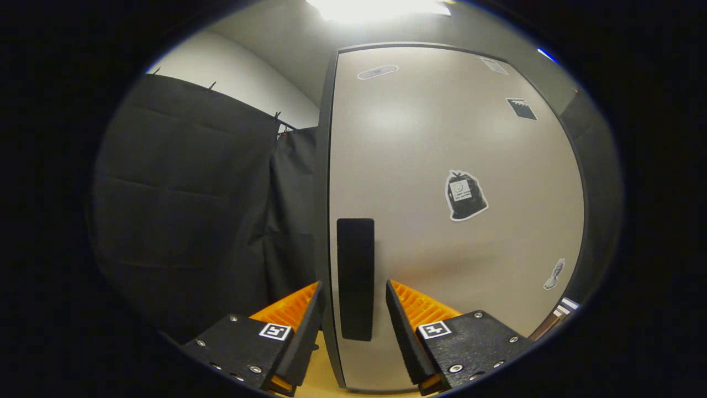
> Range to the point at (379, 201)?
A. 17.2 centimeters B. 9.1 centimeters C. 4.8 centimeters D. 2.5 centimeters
A
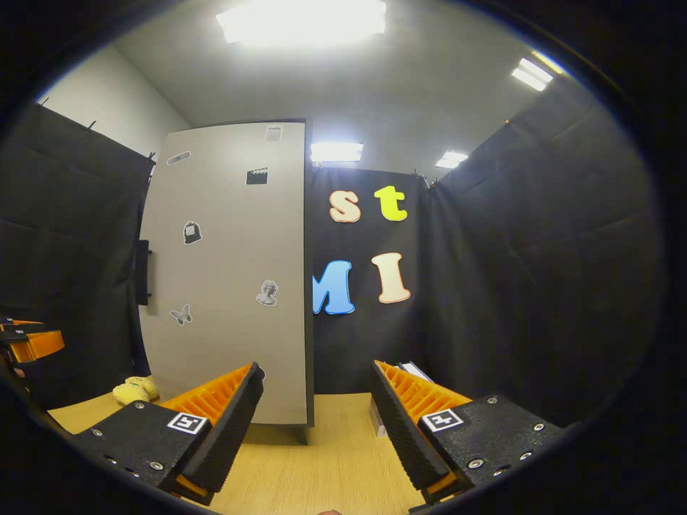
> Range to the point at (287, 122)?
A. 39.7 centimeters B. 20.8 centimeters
A
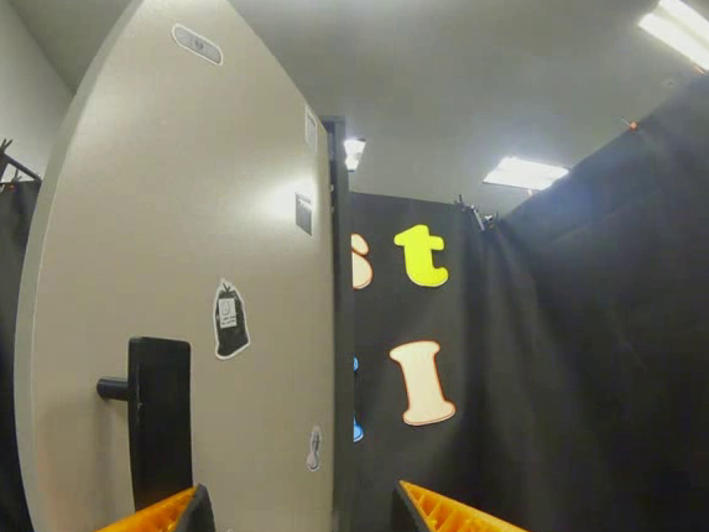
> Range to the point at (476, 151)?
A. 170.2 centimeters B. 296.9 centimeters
B
